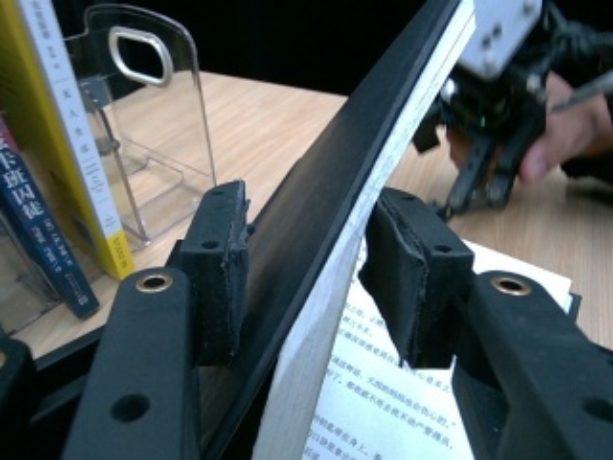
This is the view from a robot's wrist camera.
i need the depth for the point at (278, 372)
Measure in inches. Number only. 3.0
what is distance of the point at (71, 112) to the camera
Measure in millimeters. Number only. 213
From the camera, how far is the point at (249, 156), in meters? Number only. 0.434
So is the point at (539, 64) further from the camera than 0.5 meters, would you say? no
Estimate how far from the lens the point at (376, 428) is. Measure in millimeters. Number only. 212
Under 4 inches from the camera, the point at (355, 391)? no
